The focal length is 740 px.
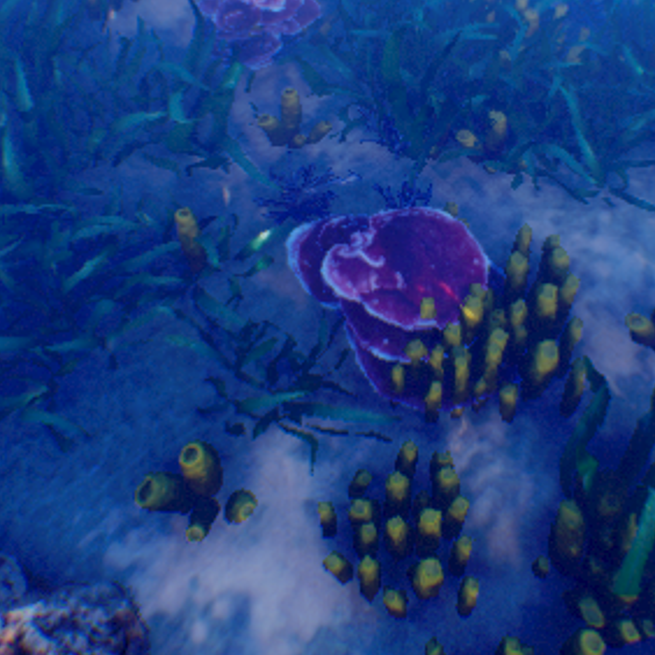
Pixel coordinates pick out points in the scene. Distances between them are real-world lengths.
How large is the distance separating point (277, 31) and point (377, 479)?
14.4ft

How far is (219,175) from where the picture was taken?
652cm

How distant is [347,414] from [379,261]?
1.00 metres

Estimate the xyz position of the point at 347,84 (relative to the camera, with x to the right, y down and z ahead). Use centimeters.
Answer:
(20, -243, 716)

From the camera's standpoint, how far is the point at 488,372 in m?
4.85

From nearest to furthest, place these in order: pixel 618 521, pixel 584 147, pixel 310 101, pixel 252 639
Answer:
pixel 618 521, pixel 252 639, pixel 584 147, pixel 310 101

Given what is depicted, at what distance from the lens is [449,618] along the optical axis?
15.0 feet

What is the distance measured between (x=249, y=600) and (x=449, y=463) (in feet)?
4.40

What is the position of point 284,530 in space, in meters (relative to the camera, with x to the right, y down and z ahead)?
(-0.21, 1.16, 4.89)

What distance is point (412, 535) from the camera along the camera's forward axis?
4467 mm

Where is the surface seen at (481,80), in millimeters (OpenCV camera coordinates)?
(1496, -2383, 6771)

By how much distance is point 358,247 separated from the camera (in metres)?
5.15

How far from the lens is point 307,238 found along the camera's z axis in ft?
18.9

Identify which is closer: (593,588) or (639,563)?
(639,563)

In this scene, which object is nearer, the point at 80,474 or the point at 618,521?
the point at 618,521

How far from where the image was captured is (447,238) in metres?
5.08

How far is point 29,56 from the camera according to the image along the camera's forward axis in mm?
6370

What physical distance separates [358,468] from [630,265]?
8.89 feet

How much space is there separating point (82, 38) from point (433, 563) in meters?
5.57

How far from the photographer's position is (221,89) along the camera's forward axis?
611 centimetres

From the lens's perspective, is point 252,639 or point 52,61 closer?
point 252,639

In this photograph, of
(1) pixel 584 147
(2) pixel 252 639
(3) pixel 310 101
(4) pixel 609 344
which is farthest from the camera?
(3) pixel 310 101

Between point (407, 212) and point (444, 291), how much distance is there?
682 mm
